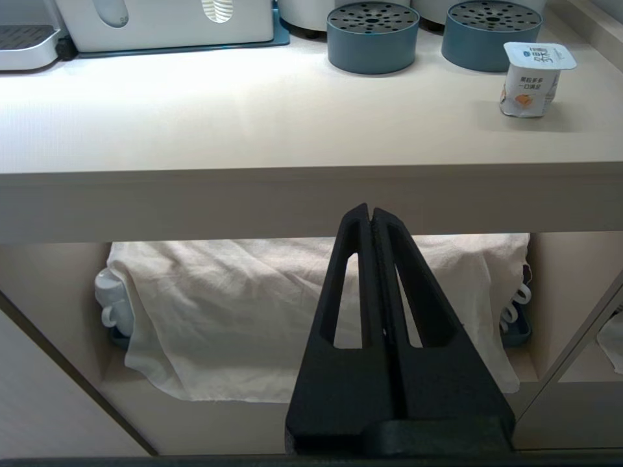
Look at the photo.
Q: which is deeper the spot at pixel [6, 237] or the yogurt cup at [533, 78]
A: the spot at pixel [6, 237]
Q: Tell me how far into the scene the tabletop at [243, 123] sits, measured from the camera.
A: 464 mm
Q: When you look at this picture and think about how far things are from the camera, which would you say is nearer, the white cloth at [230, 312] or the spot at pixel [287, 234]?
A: the spot at pixel [287, 234]
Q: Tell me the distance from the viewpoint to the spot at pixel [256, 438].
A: 955 mm
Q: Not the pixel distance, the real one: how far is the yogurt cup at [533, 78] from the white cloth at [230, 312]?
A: 589 mm
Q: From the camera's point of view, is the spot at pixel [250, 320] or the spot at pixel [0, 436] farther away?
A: the spot at pixel [0, 436]
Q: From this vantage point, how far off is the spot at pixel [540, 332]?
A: 736 mm
